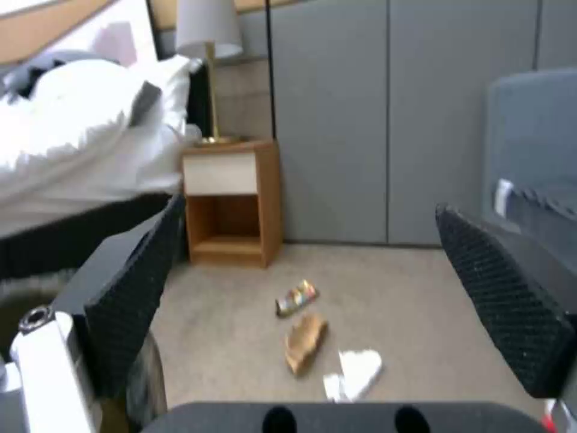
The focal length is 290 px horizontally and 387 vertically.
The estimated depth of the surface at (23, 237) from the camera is 82 cm.
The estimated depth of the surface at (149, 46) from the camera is 153 cm.
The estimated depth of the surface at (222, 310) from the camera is 106 cm.
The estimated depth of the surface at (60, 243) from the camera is 90 cm.
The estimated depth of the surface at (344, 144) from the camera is 144 cm.
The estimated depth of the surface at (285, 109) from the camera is 149 cm.
